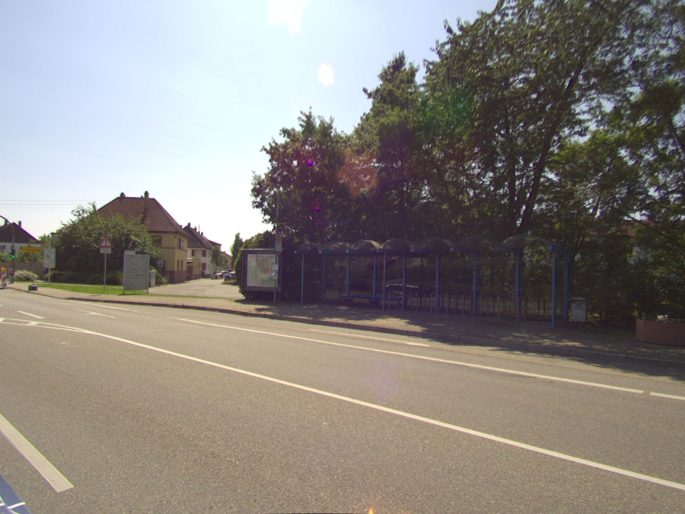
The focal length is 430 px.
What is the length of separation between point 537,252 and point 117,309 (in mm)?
18072

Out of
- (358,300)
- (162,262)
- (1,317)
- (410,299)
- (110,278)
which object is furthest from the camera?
(162,262)

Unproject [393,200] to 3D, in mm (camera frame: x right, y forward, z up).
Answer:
(2189, 18683, 2379)

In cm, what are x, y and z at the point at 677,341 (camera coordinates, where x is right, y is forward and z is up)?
(757, 1009, -186)

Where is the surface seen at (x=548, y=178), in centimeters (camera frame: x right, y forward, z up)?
(691, 1474, 256)

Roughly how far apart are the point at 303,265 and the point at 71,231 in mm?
37756

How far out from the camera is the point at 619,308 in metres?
14.0

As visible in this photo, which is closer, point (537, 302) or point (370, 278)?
point (537, 302)

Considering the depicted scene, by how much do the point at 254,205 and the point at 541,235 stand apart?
12.7 metres

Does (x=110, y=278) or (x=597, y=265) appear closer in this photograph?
(x=597, y=265)

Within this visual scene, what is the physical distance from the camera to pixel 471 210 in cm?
1618

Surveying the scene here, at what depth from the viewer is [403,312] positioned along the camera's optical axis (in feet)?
55.5

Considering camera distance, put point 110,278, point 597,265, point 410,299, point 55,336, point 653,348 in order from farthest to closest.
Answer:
point 110,278 > point 410,299 > point 597,265 > point 653,348 > point 55,336

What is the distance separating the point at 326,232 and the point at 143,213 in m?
45.5

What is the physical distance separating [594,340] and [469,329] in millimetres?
3010

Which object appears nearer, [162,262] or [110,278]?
[110,278]

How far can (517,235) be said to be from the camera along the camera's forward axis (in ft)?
50.8

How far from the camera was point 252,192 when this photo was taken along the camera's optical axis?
21455mm

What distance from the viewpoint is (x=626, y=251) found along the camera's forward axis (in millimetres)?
14499

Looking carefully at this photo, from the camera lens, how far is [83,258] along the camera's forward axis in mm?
44093

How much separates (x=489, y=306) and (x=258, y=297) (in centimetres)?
1117

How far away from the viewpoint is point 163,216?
193 ft

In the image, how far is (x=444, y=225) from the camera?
1684 centimetres
